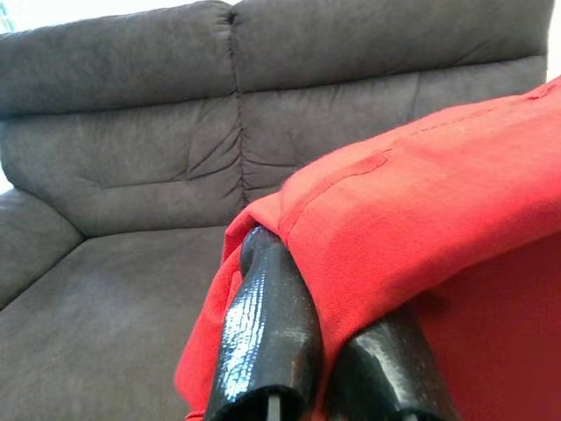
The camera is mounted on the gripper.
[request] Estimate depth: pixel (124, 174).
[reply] 0.885 meters.
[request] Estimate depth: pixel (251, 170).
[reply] 0.872 meters.
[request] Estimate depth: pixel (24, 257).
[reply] 0.784 meters.
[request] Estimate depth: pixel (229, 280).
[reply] 0.114 meters.
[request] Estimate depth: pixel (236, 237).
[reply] 0.120 meters.
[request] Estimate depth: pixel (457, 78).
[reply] 0.766 meters.
